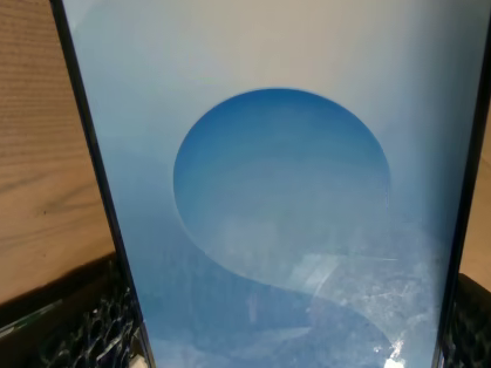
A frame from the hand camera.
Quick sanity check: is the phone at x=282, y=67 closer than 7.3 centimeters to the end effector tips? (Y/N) Y.
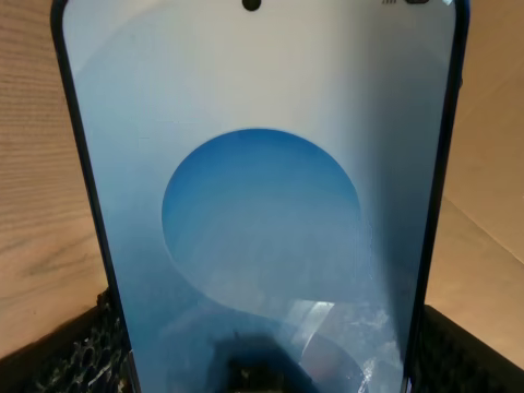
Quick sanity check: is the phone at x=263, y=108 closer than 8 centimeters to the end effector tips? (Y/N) Y.
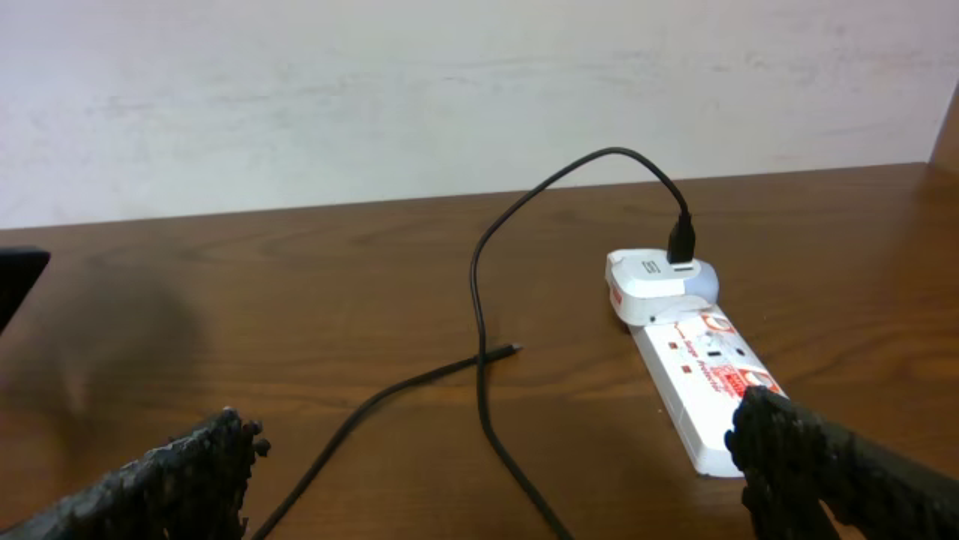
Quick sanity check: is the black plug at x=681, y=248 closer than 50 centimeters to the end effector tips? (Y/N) Y.
